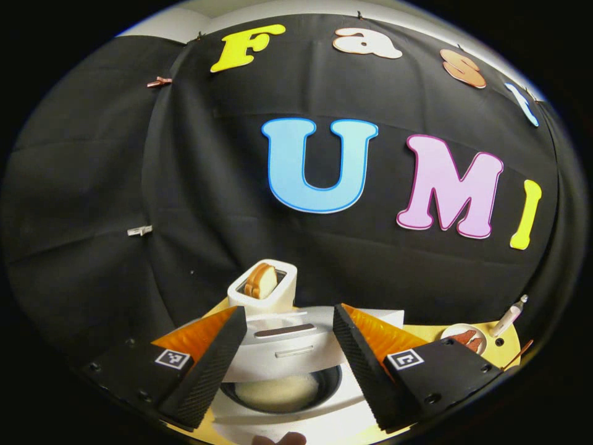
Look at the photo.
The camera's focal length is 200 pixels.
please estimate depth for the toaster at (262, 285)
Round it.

16 inches

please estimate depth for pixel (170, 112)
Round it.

22 inches

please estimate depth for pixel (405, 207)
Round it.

19 inches

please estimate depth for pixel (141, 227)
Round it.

25 inches

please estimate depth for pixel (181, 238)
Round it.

27 inches

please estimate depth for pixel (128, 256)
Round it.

22 inches

